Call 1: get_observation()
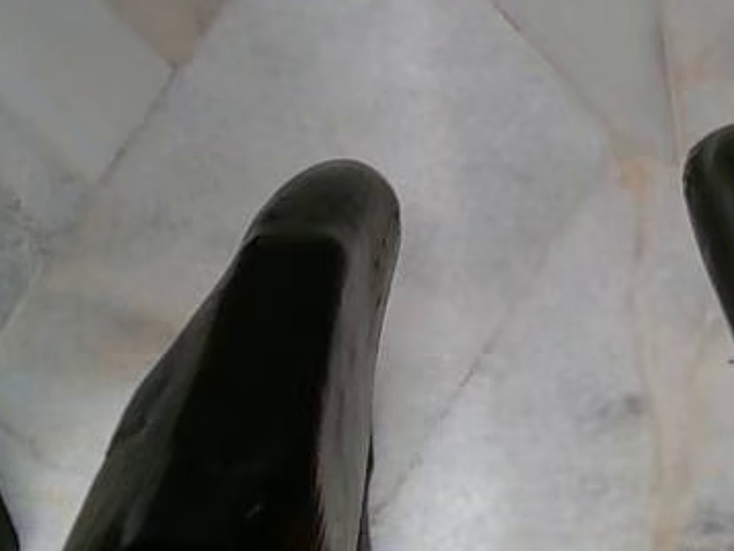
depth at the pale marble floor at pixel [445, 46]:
614 millimetres
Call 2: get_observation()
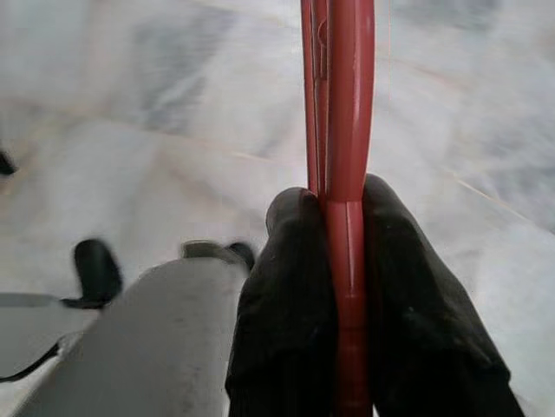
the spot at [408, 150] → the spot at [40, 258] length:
693 millimetres
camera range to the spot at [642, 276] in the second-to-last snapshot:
625 millimetres
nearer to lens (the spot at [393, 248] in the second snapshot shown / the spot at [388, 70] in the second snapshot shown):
The spot at [393, 248] in the second snapshot shown
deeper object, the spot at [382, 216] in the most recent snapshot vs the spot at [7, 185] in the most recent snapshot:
The spot at [7, 185] in the most recent snapshot
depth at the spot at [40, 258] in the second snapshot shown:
598 millimetres
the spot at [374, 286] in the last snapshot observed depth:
63 millimetres
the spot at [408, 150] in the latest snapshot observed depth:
677 millimetres
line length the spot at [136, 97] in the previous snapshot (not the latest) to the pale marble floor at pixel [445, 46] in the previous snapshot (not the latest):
235 millimetres
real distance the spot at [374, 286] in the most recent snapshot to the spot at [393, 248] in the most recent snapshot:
8 millimetres
